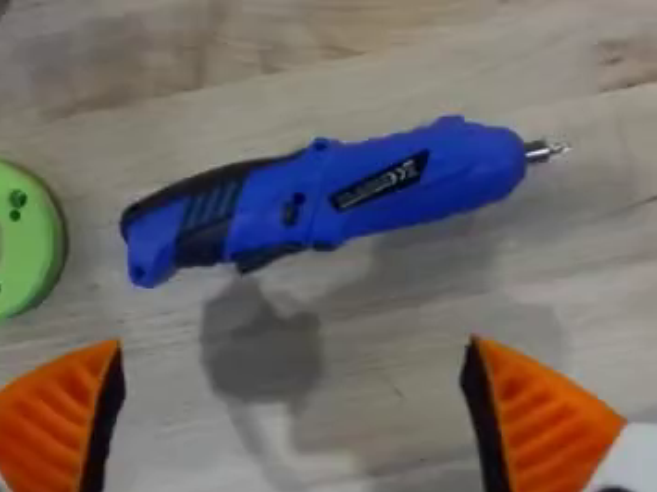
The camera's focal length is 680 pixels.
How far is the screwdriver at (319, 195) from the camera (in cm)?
32.6
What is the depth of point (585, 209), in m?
0.358
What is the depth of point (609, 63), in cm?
35.2
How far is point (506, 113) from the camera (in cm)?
35.7
